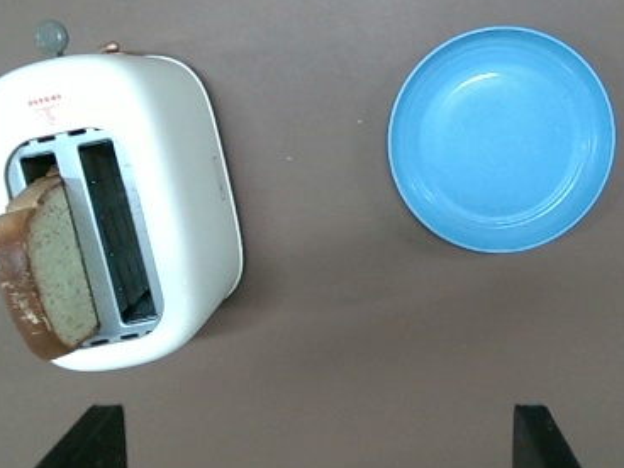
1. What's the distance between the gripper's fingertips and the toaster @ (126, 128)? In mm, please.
The fingertips are 330 mm from the toaster @ (126, 128).
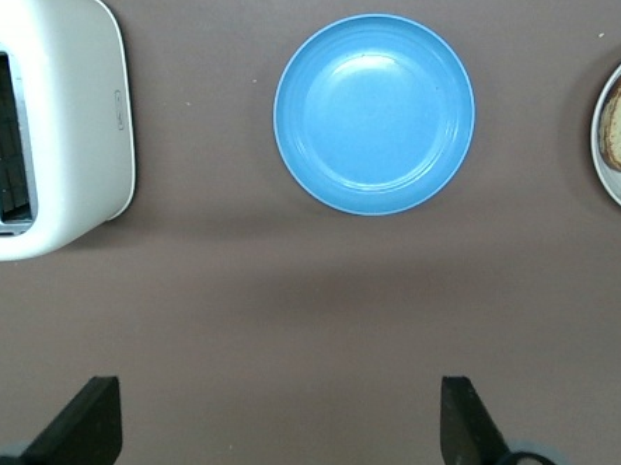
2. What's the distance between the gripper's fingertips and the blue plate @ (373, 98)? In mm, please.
The fingertips are 421 mm from the blue plate @ (373, 98).
